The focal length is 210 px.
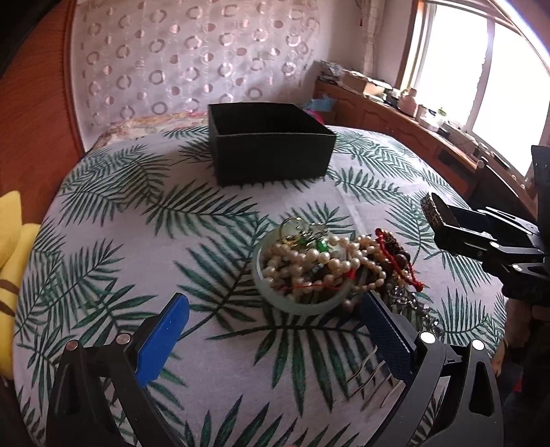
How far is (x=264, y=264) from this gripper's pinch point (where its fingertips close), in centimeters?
2.2

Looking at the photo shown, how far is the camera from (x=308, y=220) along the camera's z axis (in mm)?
193

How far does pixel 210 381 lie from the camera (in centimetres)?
9.6

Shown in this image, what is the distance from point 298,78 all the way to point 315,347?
232.0cm

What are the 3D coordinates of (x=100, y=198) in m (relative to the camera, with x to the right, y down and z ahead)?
(-0.200, -0.041, 0.180)

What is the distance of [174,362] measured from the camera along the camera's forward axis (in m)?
0.100

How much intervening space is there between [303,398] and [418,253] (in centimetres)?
17.6

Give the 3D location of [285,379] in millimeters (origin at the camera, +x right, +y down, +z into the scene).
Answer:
(6, 85, 103)

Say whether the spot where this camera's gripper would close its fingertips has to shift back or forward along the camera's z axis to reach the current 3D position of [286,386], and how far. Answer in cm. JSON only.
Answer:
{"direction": "back", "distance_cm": 3.1}

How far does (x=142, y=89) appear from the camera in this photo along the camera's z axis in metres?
1.293

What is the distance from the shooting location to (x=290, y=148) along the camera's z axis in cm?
19.8

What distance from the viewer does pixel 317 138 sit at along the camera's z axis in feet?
0.648

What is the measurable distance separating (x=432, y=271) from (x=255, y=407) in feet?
0.652

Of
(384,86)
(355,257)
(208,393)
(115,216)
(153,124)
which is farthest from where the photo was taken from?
(384,86)

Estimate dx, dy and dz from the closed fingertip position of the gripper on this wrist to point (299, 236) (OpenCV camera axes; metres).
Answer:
(0.018, -0.033, 0.019)

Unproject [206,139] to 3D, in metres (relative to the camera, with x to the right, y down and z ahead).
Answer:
(-0.103, -0.143, 0.286)

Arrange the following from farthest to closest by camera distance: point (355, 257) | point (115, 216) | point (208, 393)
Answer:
point (115, 216)
point (355, 257)
point (208, 393)

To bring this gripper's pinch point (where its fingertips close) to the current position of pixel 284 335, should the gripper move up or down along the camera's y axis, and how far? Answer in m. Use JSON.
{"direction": "down", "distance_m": 0.029}

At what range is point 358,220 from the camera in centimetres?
20.2

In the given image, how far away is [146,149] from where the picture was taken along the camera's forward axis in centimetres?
25.8

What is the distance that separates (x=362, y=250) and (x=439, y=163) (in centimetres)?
131.0

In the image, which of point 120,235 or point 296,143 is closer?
point 120,235

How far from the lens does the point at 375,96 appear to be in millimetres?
1372

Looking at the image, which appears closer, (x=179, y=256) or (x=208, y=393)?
(x=208, y=393)

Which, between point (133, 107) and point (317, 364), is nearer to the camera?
point (317, 364)

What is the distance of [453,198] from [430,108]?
1560 millimetres
